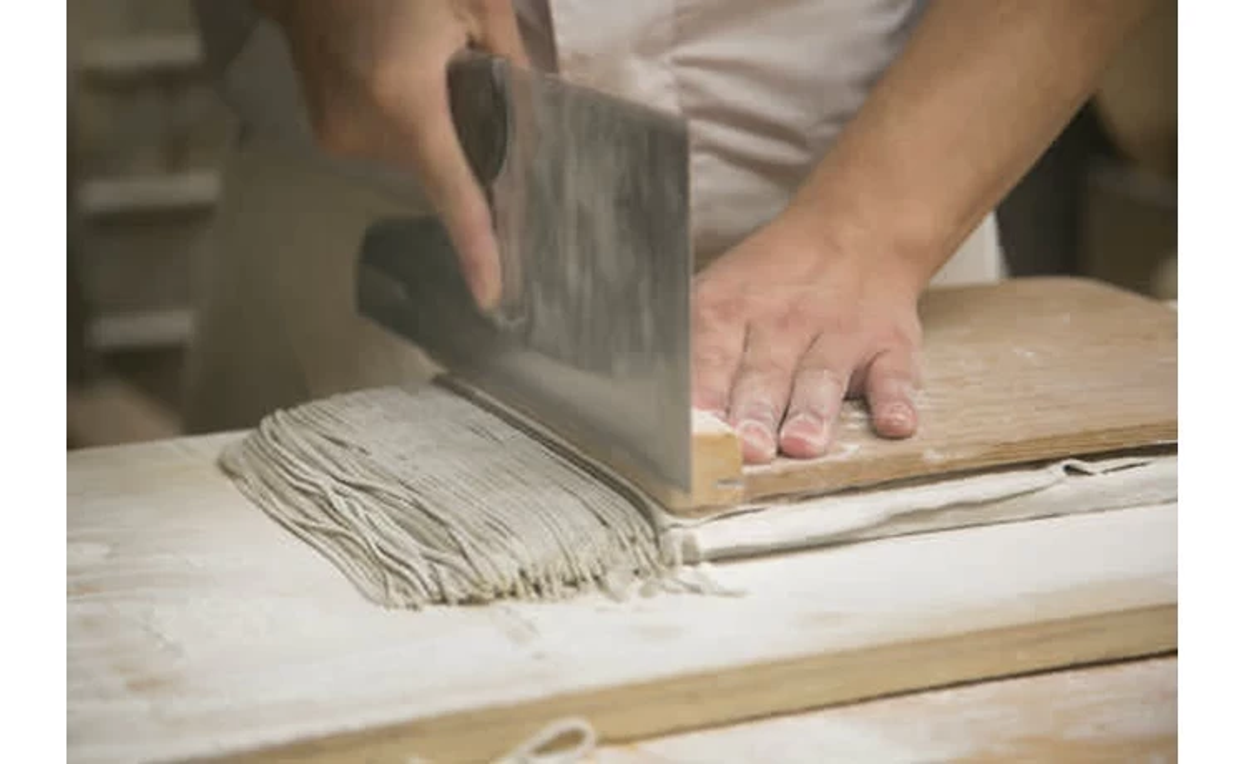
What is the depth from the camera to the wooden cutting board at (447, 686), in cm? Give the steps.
Edge pixels: (69, 596), (1179, 596)
True size across the view ~ 36.0 cm
Size in pixels = 1179 - 69 = 1110 px
Focal length ~ 3420 px
Depth = focal length * true size / size in pixels = 3420 * 36.0 / 1110 = 110.9 cm
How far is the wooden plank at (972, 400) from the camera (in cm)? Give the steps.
Edge pixels: (742, 470), (1178, 406)
True size across the view ~ 16.3 cm
Size in pixels = sqrt((1178 - 742)**2 + (470 - 406)**2) = 441 px
Depth = focal length * true size / size in pixels = 3420 * 16.3 / 441 = 126.4 cm
